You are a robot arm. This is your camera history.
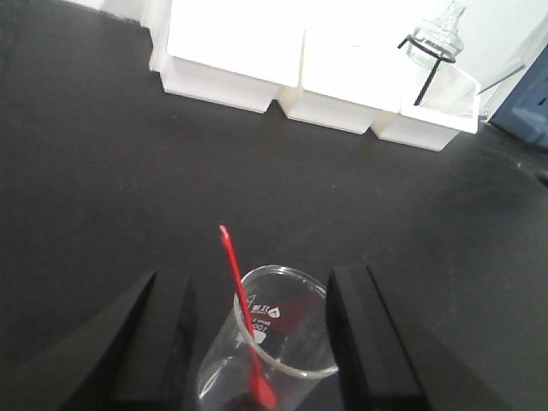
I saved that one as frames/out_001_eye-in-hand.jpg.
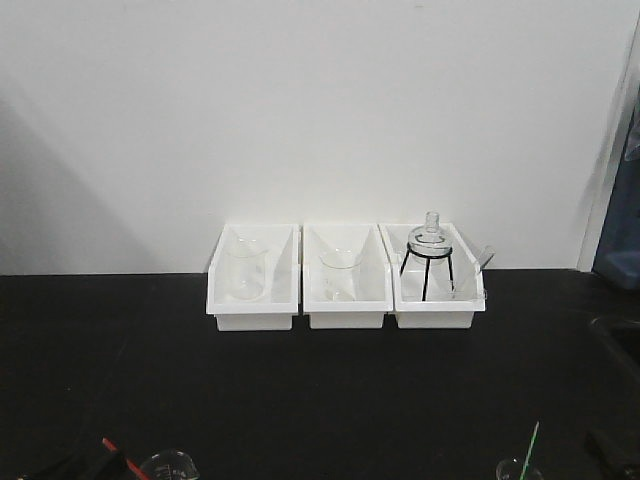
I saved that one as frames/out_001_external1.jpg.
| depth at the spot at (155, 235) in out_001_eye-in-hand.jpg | 12.1 inches |
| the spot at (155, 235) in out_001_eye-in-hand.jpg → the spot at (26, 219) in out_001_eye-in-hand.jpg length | 3.2 inches |
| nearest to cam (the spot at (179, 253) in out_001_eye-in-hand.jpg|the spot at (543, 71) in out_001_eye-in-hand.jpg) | the spot at (179, 253) in out_001_eye-in-hand.jpg |
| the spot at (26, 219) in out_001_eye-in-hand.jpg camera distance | 10.8 inches |
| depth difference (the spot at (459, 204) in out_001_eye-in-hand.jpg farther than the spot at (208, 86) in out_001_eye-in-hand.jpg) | 3.4 inches |
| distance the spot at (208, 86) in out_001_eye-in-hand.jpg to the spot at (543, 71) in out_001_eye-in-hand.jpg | 30.9 inches |
